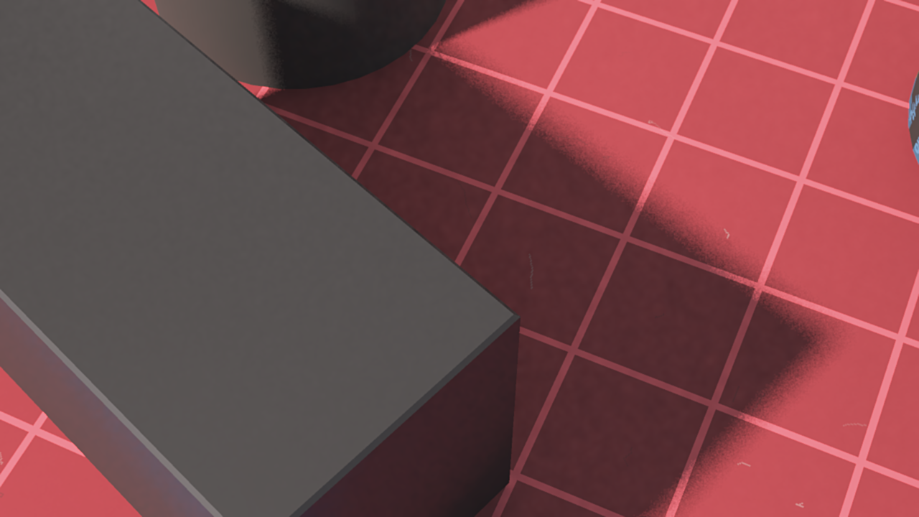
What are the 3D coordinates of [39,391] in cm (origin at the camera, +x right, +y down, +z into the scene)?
(-8.2, 2.6, 26.9)

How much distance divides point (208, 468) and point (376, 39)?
0.485 feet

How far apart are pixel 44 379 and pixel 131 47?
0.06m

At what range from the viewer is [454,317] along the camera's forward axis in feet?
0.72

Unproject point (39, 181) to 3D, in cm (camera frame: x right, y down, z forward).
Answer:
(-7.2, -1.3, 23.5)

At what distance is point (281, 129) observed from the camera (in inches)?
9.49

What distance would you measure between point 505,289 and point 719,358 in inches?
1.91

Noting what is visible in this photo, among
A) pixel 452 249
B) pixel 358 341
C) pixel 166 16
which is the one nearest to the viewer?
pixel 358 341

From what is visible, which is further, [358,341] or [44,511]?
[44,511]

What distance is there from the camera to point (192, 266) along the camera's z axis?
22.6 cm

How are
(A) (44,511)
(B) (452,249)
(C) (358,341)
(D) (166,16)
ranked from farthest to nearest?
(D) (166,16) > (B) (452,249) > (A) (44,511) > (C) (358,341)

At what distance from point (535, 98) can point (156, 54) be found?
0.360 ft

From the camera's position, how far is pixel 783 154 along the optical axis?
0.32m

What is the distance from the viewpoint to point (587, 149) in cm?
32.4

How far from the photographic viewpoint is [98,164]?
0.24 metres

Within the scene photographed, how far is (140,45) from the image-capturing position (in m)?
0.25

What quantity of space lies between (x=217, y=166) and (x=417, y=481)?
0.209 ft

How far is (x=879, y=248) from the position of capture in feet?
1.01

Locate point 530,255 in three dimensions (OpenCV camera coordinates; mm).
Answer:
(16, -1, 308)

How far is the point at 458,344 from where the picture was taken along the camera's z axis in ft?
0.71

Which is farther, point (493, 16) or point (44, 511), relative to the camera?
point (493, 16)

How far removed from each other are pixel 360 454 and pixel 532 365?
0.298 feet
